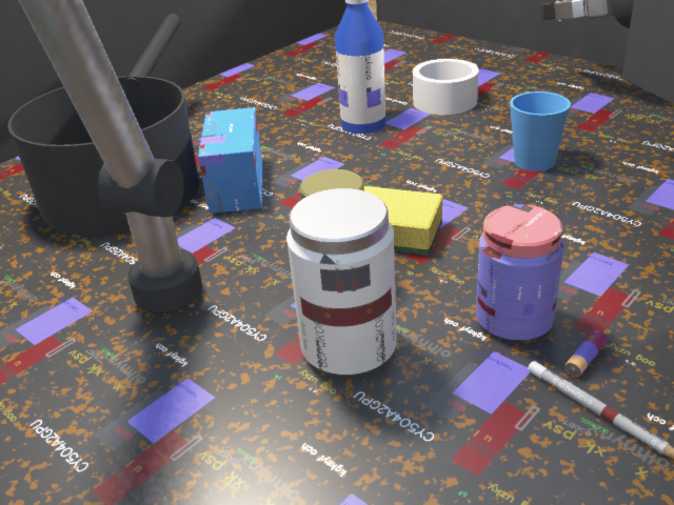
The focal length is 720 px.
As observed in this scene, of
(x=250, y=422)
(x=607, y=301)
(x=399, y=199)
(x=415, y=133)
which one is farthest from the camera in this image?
(x=415, y=133)

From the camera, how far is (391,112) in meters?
1.054

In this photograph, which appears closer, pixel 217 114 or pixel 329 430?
pixel 329 430

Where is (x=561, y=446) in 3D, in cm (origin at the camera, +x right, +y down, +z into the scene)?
(16.6, 14.4, 53.4)

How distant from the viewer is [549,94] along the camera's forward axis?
0.877m

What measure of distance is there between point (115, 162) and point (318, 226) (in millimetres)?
190

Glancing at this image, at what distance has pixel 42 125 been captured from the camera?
2.928 feet

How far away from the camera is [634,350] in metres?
0.612

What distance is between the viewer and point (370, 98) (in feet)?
3.186

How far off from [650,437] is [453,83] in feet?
2.004

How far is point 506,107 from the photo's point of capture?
40.87 inches

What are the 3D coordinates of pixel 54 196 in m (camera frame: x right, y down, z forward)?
(-0.314, -0.063, 0.805)

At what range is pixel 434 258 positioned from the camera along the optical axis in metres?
0.743

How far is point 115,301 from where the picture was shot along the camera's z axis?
2.363 ft

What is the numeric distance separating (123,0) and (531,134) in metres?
0.621

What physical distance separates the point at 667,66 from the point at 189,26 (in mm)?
722

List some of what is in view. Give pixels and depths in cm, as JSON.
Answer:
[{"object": "battery", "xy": [586, 352], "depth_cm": 59.4}, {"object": "box", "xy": [231, 161], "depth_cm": 81.3}, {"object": "jar", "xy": [343, 280], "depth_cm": 54.8}]

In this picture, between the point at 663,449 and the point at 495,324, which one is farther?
the point at 495,324
